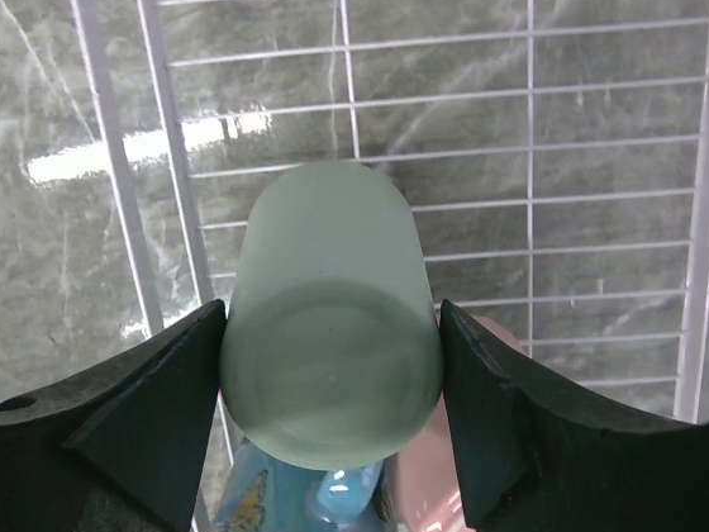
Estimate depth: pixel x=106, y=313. Roughly 31.6 cm.
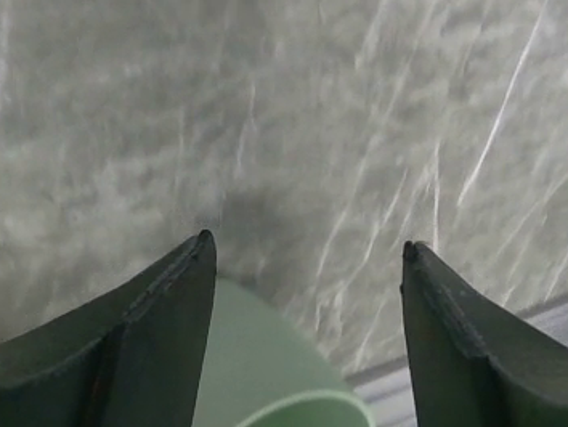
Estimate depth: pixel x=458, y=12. Roughly 31.5 cm.
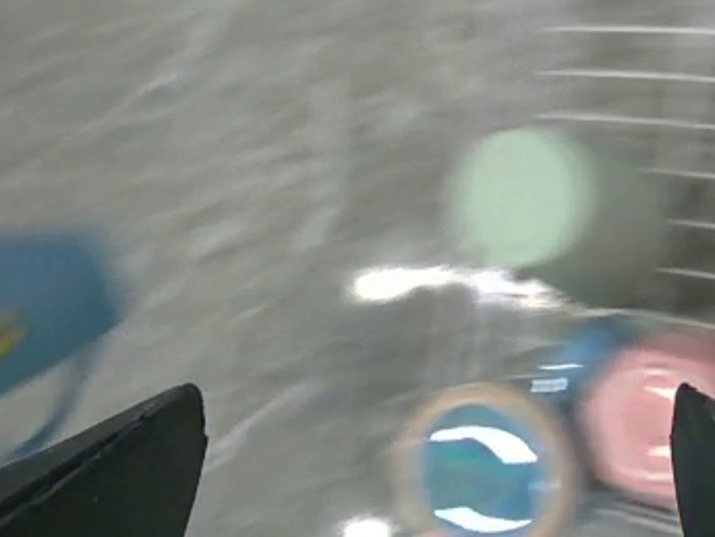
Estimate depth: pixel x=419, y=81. Roughly 57.1 cm.
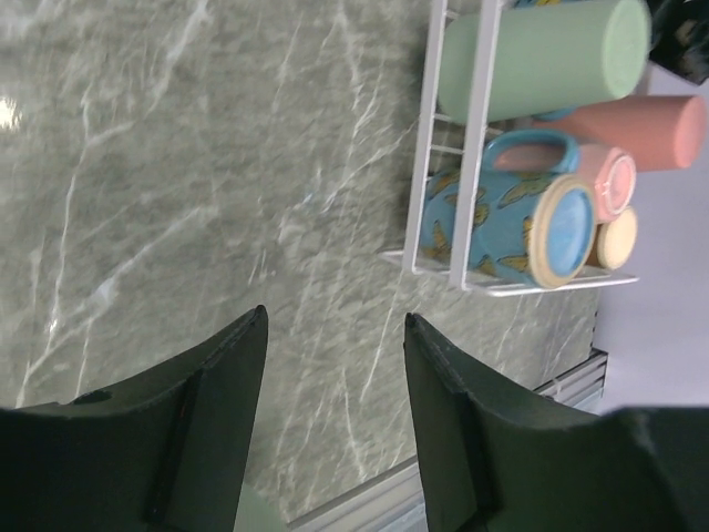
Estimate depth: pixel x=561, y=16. Roughly 27.9 cm.
